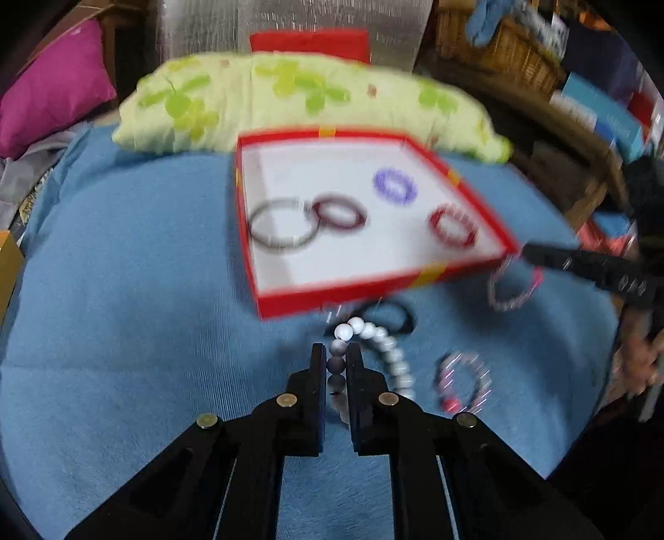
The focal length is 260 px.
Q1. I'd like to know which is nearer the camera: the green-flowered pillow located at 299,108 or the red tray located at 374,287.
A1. The red tray

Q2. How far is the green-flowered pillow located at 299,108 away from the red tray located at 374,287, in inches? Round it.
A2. Approx. 12 in

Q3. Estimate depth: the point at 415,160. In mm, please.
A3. Approx. 343 mm

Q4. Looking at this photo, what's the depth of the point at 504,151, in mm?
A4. Approx. 462 mm

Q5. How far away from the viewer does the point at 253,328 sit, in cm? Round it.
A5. Approx. 16 cm

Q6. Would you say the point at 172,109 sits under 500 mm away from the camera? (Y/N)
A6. Y

